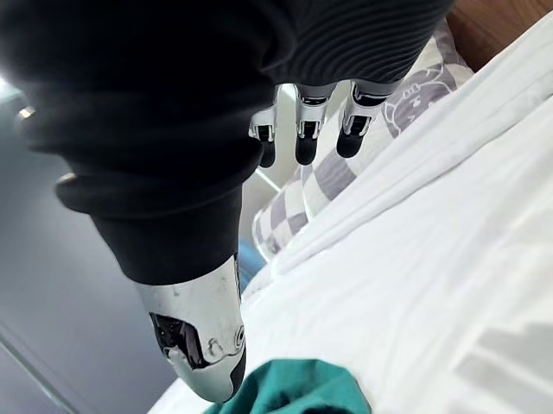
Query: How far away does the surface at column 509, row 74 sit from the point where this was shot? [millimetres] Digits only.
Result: 318
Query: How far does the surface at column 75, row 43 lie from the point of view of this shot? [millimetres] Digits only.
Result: 38
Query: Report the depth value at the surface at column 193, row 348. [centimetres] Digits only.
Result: 7.3
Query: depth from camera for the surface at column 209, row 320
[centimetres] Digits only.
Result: 7.2
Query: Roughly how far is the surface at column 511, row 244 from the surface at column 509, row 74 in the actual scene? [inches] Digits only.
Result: 11.1
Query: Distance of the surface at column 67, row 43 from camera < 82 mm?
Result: yes
